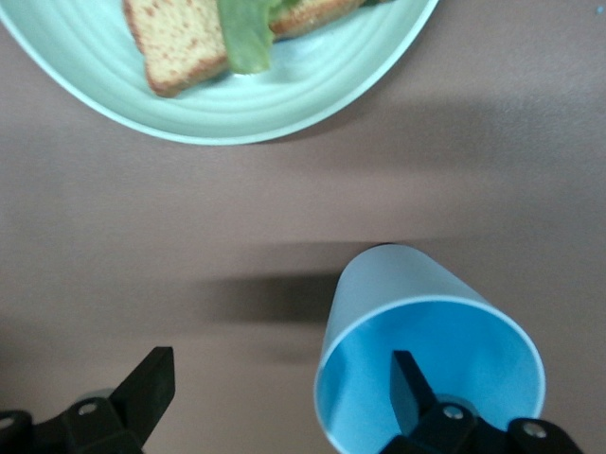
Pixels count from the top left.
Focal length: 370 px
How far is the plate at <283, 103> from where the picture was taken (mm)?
168 mm.
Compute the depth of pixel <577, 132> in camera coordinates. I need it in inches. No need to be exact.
7 in.
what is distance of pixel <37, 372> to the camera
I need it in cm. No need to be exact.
23 cm.
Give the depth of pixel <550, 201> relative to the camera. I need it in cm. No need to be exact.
18 cm.
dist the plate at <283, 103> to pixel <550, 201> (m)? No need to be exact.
0.14 m.
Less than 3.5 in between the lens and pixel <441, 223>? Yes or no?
No.
